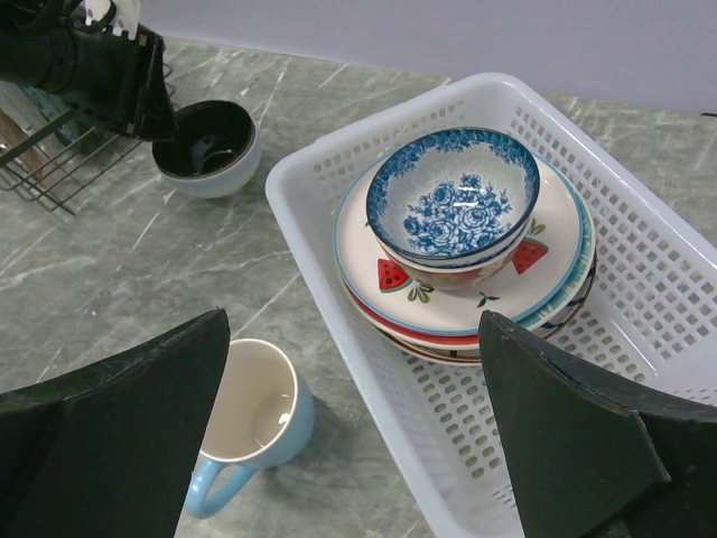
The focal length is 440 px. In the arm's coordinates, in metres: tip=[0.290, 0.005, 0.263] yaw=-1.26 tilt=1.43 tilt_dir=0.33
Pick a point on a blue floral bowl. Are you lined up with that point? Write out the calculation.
Blue floral bowl: pixel (454, 195)
Spot straight below the gripper: (388, 420)
Error right in the picture ≈ 0.055 m
Error up in the picture ≈ 0.171 m
Picture right, in the arm's axes = (cos(yaw), sin(yaw)) = (cos(-1.26), sin(-1.26)) = (0.306, -0.952)
Picture up, in the arm's axes = (-sin(yaw), cos(yaw)) = (0.952, 0.306)
Move = error right × picture right + error up × picture up = 0.055 × (0.306, -0.952) + 0.171 × (0.952, 0.306) = (0.180, 0.000) m
Goal = tip + move = (0.290, 0.005) + (0.180, 0.000) = (0.470, 0.005) m
Length of the move = √(0.180² + 0.000²) = 0.180 m
Lined up (within 0.02 m)? 0.180 ≥ 0.02, so no
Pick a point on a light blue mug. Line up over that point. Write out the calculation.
Light blue mug: pixel (260, 426)
Spot straight below the gripper: (388, 420)
Error right in the picture ≈ -0.118 m
Error up in the picture ≈ 0.017 m
Picture right, in the arm's axes = (cos(yaw), sin(yaw)) = (cos(-1.26), sin(-1.26)) = (0.306, -0.952)
Picture up, in the arm's axes = (-sin(yaw), cos(yaw)) = (0.952, 0.306)
Move = error right × picture right + error up × picture up = -0.118 × (0.306, -0.952) + 0.017 × (0.952, 0.306) = (-0.020, 0.118) m
Goal = tip + move = (0.290, 0.005) + (-0.020, 0.118) = (0.270, 0.123) m
Length of the move = √((-0.020)² + 0.118²) = 0.120 m
Already lined up (within 0.02 m)? 0.120 ≥ 0.02, so no
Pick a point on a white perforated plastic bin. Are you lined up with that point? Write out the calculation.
White perforated plastic bin: pixel (645, 324)
Spot straight below the gripper: (388, 420)
Error right in the picture ≈ 0.209 m
Error up in the picture ≈ 0.089 m
Picture right, in the arm's axes = (cos(yaw), sin(yaw)) = (cos(-1.26), sin(-1.26)) = (0.306, -0.952)
Picture up, in the arm's axes = (-sin(yaw), cos(yaw)) = (0.952, 0.306)
Move = error right × picture right + error up × picture up = 0.209 × (0.306, -0.952) + 0.089 × (0.952, 0.306) = (0.149, -0.172) m
Goal = tip + move = (0.290, 0.005) + (0.149, -0.172) = (0.439, -0.167) m
Length of the move = √(0.149² + (-0.172)²) = 0.228 m
Lined up (within 0.02 m)? 0.228 ≥ 0.02, so no
